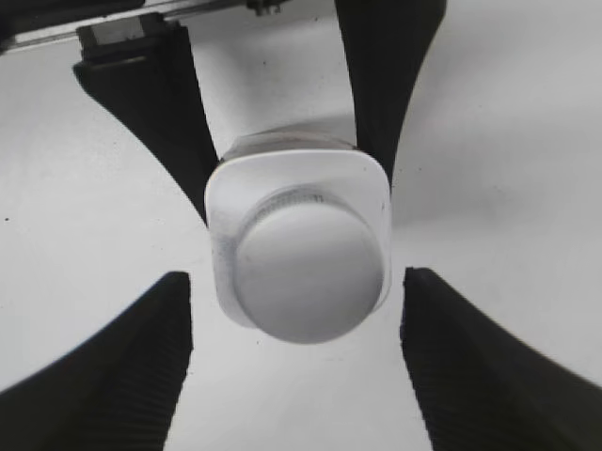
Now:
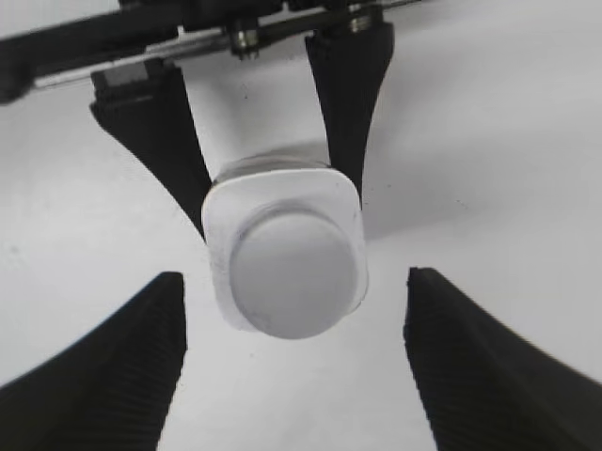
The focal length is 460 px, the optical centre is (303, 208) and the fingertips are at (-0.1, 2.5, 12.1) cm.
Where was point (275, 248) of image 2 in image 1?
[288, 241]
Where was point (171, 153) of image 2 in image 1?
[171, 126]
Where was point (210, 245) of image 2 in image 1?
[212, 231]
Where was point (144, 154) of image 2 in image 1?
[136, 125]
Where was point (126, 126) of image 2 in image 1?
[115, 91]
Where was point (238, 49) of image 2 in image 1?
[255, 2]
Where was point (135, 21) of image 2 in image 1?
out of view
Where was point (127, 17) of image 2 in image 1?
out of view
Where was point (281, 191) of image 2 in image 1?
[298, 173]
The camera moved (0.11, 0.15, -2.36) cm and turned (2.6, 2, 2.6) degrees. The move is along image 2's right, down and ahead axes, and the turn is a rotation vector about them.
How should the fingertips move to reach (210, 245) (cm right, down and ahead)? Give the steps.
Same point in image 1: (212, 231)
Lens distortion: small
With the camera's turn undone = (212, 231) rotated by (-2.6, -2, -2.6) degrees = (196, 257)
Parallax in x = 196 - 210 = -14 px
Pixels from centre = 196 - 303 = -107 px
Depth = (focal length * move right - pixels from centre * move ahead) / parallax = (460 * 0.11 - (-107) * (-2.36)) / (-14) = (50.6 - 252.52) / (-14) = -201.92 / (-14) = 14.4 cm
Right of the camera = (x - centre x) * depth / focal length = (210 - 303) * 14.4 / 460 = -2.9 cm
Down from the camera = (y - centre y) * depth / focal length = (245 - 208) * 14.4 / 460 = 1.2 cm
Offset = (right, down, depth) - fingertips = (-2.9, 1.2, 14.4) - (-0.1, 2.5, 12.1) = (-2.8, -1.3, 2.3) cm
Is that point where the fingertips would close? no
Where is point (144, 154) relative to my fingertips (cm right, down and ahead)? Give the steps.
Same point in image 1: (136, 125)
Lens distortion: small
With the camera's turn undone = (136, 125) rotated by (-2.6, -2, -2.6) degrees = (116, 153)
Parallax in x = 116 - 144 = -28 px
Pixels from centre = 116 - 303 = -187 px
Depth = (focal length * move right - pixels from centre * move ahead) / parallax = (460 * 0.11 - (-187) * (-2.36)) / (-28) = (50.6 - 441.32) / (-28) = -390.72 / (-28) = 14.0 cm
Right of the camera = (x - centre x) * depth / focal length = (144 - 303) * 14.0 / 460 = -4.8 cm
Down from the camera = (y - centre y) * depth / focal length = (154 - 208) * 14.0 / 460 = -1.6 cm
Offset = (right, down, depth) - fingertips = (-4.8, -1.6, 14.0) - (-0.1, 2.5, 12.1) = (-4.7, -4.1, 1.9) cm
Is that point where the fingertips would close? no
